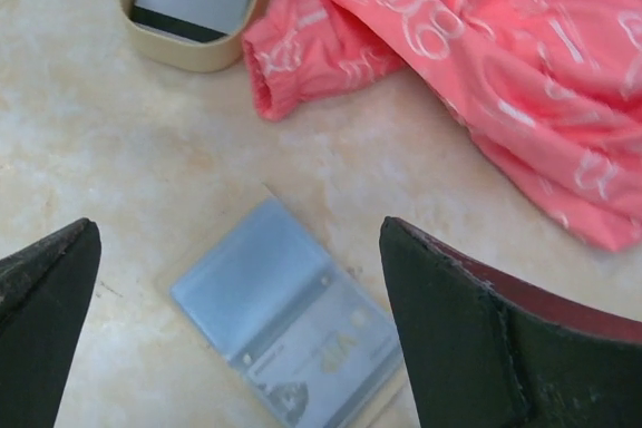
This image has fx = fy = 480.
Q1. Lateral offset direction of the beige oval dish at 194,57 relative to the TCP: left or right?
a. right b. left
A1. b

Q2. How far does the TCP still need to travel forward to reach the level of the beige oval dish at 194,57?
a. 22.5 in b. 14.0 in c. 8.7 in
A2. c

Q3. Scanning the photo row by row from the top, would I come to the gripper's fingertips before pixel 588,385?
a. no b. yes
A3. b

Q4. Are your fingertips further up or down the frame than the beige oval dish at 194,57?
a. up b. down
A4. b

